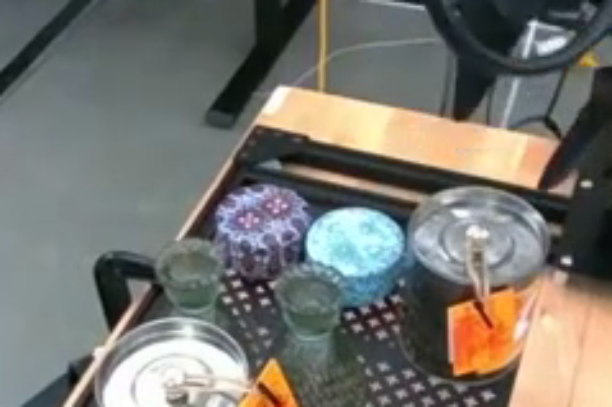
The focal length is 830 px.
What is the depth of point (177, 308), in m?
0.467
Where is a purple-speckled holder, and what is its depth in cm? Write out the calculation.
Pixel: (262, 216)
Edge pixels: (216, 231), (306, 231)
Apparent size = 306 - 216 = 90 px
Real size ~ 5.8 cm
Distance = focal length * real size / apparent size = 830 * 5.8 / 90 = 53.5 cm
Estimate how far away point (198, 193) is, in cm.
211.0
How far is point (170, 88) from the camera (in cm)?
241.3
